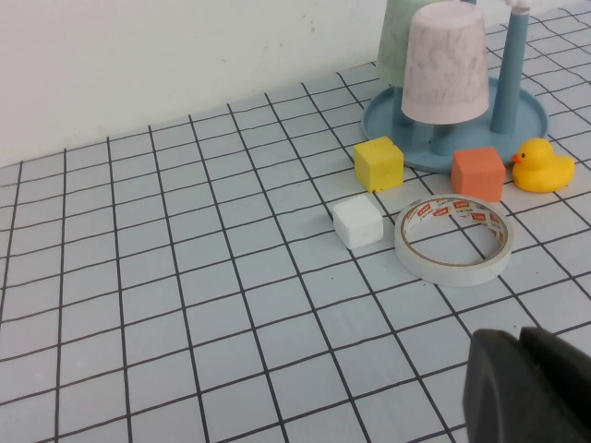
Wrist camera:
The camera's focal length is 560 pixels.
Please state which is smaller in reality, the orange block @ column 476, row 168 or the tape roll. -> orange block
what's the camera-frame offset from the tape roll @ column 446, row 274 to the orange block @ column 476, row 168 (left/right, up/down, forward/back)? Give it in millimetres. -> 40 right; 85 up; 55 forward
